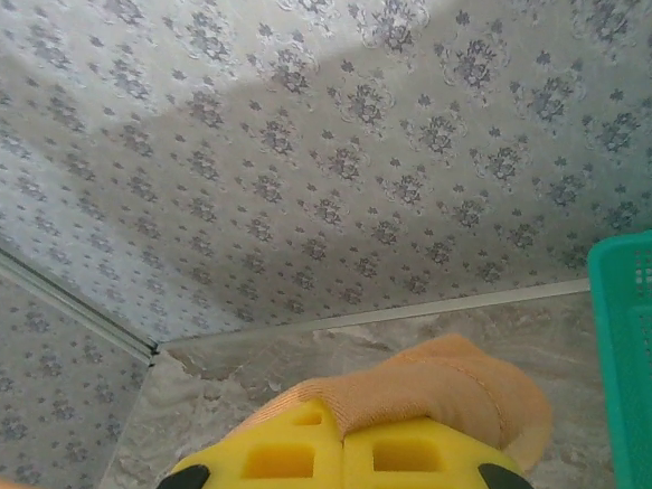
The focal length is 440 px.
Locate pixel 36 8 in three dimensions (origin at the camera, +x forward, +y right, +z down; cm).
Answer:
(44.7, -29.1, -23.7)

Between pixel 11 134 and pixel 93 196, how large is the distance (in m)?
0.123

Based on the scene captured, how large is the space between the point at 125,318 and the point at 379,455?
98.1cm

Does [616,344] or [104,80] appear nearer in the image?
[616,344]

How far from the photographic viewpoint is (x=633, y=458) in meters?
0.379

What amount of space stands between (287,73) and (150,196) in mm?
297

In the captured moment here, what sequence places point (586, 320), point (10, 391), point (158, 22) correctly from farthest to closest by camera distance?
point (10, 391), point (586, 320), point (158, 22)

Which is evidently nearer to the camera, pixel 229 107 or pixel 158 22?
pixel 158 22

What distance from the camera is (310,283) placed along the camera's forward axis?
737 mm

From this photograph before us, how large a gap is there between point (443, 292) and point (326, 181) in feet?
0.920

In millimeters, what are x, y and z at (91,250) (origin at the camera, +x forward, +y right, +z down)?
(763, -406, 10)

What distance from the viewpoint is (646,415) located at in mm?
459

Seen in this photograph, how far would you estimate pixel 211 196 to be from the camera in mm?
613

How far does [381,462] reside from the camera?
0.232ft

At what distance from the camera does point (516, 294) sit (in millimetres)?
639

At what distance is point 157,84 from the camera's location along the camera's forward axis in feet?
1.611

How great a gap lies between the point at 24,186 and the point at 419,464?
0.761 meters

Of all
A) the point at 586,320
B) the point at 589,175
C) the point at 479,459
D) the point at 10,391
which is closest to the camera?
the point at 479,459

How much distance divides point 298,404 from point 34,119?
2.045 feet

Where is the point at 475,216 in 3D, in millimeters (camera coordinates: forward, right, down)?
(565, 196, -36)

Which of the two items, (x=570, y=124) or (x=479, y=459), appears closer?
(x=479, y=459)

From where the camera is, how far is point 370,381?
87 millimetres

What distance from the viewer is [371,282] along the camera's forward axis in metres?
0.707
